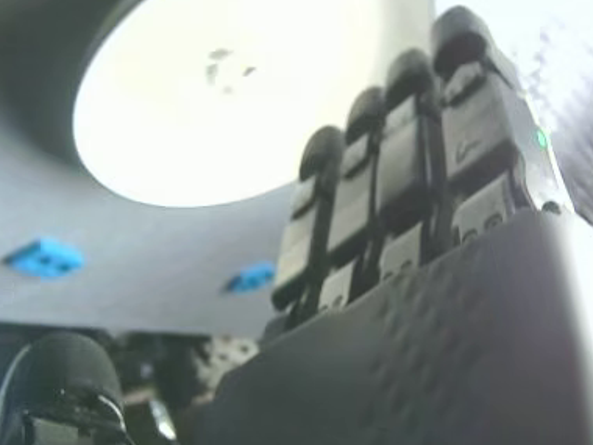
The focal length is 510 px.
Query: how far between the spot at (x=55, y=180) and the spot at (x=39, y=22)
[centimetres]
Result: Straight line: 10.7 cm.
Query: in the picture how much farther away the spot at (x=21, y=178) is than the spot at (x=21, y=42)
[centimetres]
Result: Estimated 7.0 cm.
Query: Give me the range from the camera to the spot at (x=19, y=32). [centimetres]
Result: The spot at (x=19, y=32) sits about 19.8 cm away.
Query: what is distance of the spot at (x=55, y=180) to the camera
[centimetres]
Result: Estimated at 28.6 cm.
